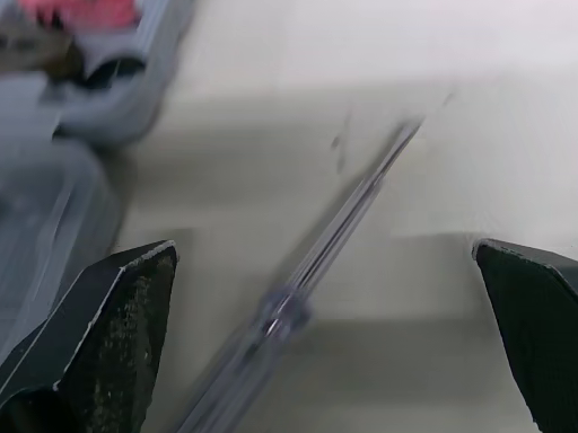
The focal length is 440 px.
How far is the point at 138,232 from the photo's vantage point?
0.408 feet

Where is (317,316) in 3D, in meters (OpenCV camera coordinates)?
(0.007, 0.024, 0.107)

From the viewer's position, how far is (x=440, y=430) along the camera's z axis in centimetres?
8.9

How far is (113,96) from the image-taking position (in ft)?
0.421

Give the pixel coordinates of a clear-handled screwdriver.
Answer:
[280,323]

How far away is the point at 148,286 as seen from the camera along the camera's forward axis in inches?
3.37

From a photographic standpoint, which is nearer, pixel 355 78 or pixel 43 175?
pixel 43 175

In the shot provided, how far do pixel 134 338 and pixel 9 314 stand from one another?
59mm

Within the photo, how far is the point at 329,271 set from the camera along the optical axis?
0.368 feet

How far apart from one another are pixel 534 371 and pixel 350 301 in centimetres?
4.2

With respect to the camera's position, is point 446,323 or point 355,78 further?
point 355,78

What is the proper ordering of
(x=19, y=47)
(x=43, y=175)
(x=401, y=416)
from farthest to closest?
1. (x=19, y=47)
2. (x=43, y=175)
3. (x=401, y=416)

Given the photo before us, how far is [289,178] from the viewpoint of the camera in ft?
0.420

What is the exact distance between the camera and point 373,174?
12.5 cm

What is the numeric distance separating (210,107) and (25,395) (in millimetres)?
110

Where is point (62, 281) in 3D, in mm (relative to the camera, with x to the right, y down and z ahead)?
(-51, 15, 98)

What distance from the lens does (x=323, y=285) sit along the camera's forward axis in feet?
0.362
